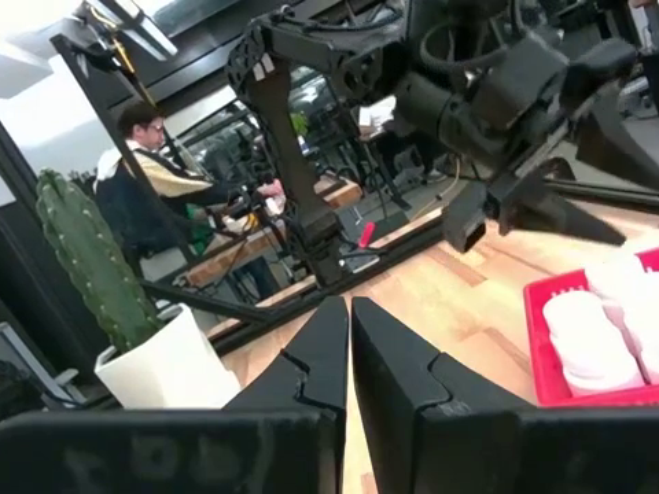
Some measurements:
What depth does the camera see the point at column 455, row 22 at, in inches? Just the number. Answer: 12.4
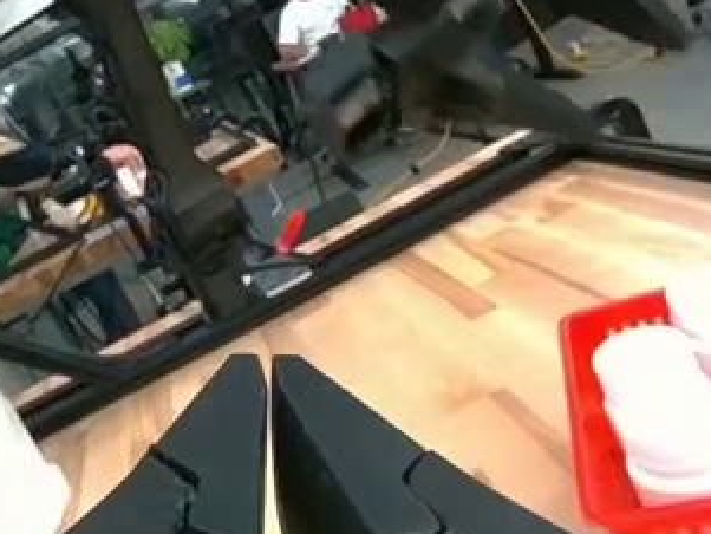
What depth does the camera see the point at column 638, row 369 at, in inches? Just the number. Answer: 12.6
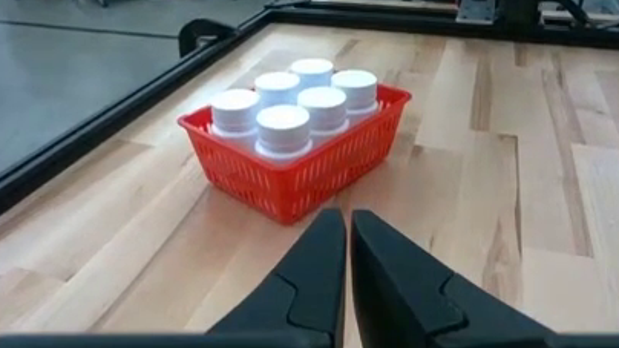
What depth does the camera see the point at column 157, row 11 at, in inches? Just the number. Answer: 118.7
